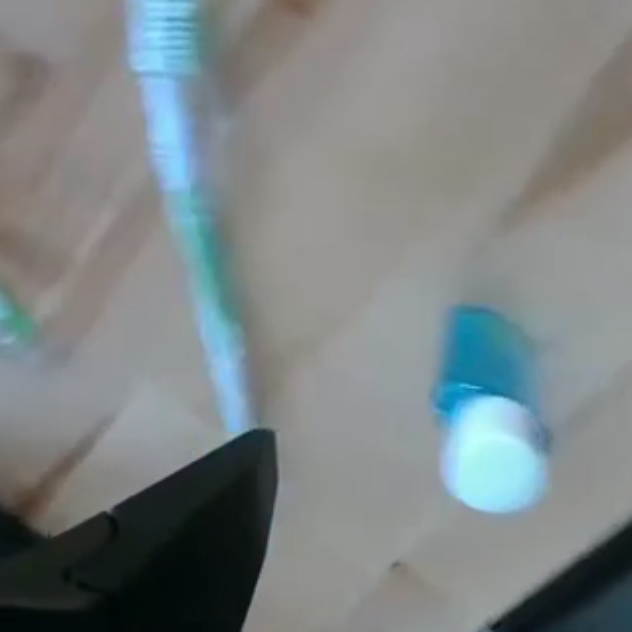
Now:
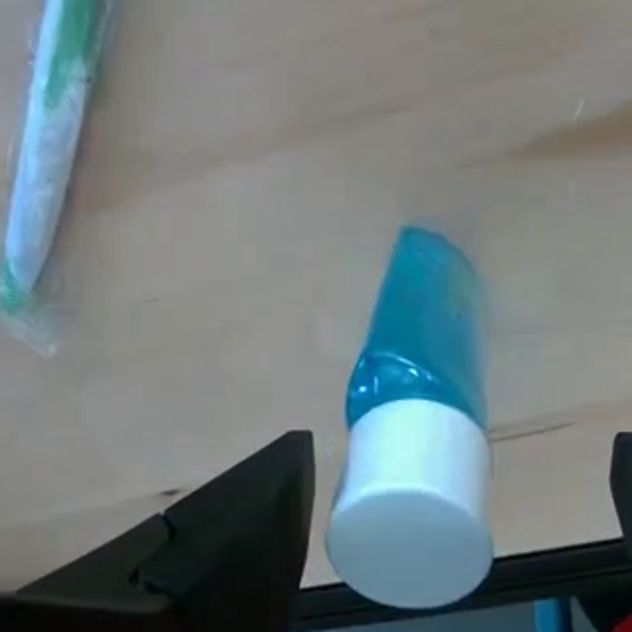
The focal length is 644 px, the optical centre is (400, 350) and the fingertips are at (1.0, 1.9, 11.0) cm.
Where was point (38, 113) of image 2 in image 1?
[223, 361]
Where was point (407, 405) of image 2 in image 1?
[475, 403]
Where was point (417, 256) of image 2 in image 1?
[464, 324]
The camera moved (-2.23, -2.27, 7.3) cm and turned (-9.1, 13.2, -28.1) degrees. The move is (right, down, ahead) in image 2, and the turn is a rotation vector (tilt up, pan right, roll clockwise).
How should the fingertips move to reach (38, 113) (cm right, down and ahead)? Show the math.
Same point in image 1: (223, 361)
Lens distortion: small
Without the rotation = (223, 361) rotated by (9.1, -13.2, 28.1) degrees = (94, 124)
Disparity in x = 94 − 38 = 56 px
Pixels from centre = 94 − 400 = -306 px
Depth = (focal length × move right − pixels from centre × move ahead) ÷ disparity = (644 × (-2.23) − (-306) × 7.3) ÷ 56 = (-1436.12 − (-2233.8)) ÷ 56 = 797.68 ÷ 56 = 14.2 cm
Right of the camera = (x − centre x) × depth ÷ focal length = (38 − 400) × 14.2 ÷ 644 = -8.0 cm
Down from the camera = (y − centre y) × depth ÷ focal length = (113 − 350) × 14.2 ÷ 644 = -5.2 cm
Offset = (right, down, depth) − fingertips = (-8.0, -5.2, 14.2) − (1.0, 1.9, 11.0) = (-9.0, -7.1, 3.2) cm
Is that point where the fingertips would close? no
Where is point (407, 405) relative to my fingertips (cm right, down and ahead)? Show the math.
Same point in image 1: (475, 403)
Lens distortion: small
Without the rotation = (475, 403) rotated by (9.1, -13.2, 28.1) degrees = (322, 297)
Disparity in y = 297 − 405 = -108 px
Pixels from centre = 297 − 350 = -53 px
Depth = (focal length × move down − pixels from centre × move ahead) ÷ disparity = (644 × (-2.27) − (-53) × 7.3) ÷ (-108) = (-1461.88 − (-386.9)) ÷ (-108) = -1074.98 ÷ (-108) = 10.0 cm
Right of the camera = (x − centre x) × depth ÷ focal length = (407 − 400) × 10.0 ÷ 644 = 0.1 cm
Down from the camera = (y − centre y) × depth ÷ focal length = (405 − 350) × 10.0 ÷ 644 = 0.9 cm
Offset = (right, down, depth) − fingertips = (0.1, 0.9, 10.0) − (1.0, 1.9, 11.0) = (-0.9, -1.0, -1.0) cm
Is that point where the fingertips would close? maybe
